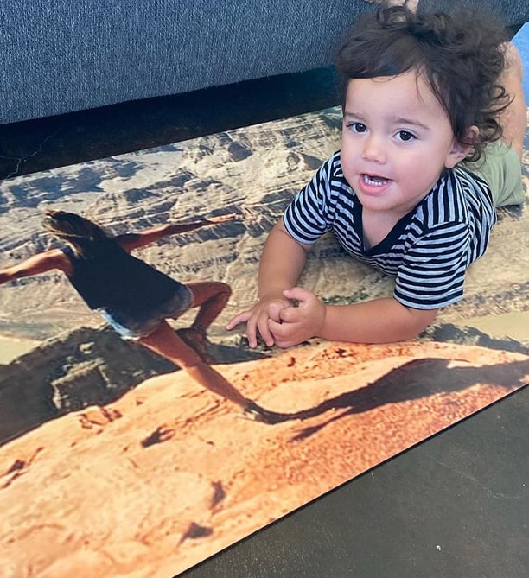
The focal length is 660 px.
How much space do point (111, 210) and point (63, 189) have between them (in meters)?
0.10

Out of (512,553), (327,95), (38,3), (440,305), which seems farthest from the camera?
(327,95)

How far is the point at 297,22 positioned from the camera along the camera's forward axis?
56.4 inches

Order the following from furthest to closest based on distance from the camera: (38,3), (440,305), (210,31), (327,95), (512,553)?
1. (327,95)
2. (210,31)
3. (38,3)
4. (440,305)
5. (512,553)

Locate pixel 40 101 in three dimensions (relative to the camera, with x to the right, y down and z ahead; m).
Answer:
(-0.43, -0.36, 1.25)

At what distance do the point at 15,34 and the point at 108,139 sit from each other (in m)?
0.31

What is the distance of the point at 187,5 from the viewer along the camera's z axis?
4.14ft

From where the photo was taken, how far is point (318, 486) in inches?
30.3

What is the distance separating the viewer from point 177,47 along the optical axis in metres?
1.31

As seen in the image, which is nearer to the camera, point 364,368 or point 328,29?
point 364,368

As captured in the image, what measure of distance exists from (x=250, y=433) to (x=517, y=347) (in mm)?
433

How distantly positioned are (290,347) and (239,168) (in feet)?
1.47

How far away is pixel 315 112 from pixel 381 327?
2.30 ft

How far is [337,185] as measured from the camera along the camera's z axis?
37.4 inches

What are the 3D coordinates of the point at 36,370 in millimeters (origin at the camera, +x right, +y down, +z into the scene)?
(-291, 104, 843)

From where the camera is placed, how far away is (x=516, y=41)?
2146 millimetres

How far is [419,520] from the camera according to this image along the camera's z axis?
78cm

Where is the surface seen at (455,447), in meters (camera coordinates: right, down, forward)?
(0.25, 0.21, 0.86)

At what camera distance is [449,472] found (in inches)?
32.9

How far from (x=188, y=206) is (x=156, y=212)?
0.19 ft

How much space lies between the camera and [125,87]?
1.32 metres

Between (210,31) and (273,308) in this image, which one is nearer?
(273,308)

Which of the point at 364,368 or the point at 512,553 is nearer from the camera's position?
the point at 512,553
